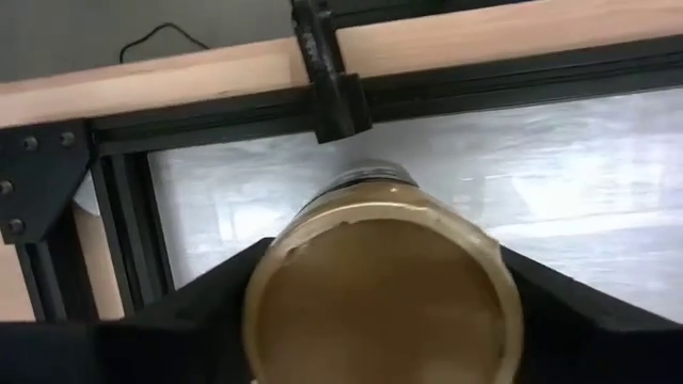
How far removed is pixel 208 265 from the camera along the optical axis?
19.4cm

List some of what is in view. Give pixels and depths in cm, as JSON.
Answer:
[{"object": "round tan-topped tub", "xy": [380, 288], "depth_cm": 7.4}, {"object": "black frame rail", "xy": [319, 107], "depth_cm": 14.5}]

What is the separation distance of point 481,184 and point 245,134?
0.390 feet

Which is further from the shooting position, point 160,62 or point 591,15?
point 160,62

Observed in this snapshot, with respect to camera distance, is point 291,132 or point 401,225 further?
point 291,132

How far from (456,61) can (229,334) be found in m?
0.148

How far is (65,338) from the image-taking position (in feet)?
0.112

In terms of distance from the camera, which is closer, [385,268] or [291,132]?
[385,268]

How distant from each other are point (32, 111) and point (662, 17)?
0.302 m

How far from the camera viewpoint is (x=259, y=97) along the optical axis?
163 millimetres

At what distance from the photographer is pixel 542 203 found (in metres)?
0.169

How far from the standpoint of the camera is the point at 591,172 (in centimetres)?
16.4

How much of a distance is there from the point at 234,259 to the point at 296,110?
0.095 meters

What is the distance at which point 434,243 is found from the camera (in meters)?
0.072

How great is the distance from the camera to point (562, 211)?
6.64 inches

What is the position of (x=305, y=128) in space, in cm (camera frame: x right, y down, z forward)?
(-1.8, -3.2, 16.7)

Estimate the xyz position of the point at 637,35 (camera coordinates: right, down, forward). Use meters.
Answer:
(0.126, -0.069, 0.147)

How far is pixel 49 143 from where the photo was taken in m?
0.169
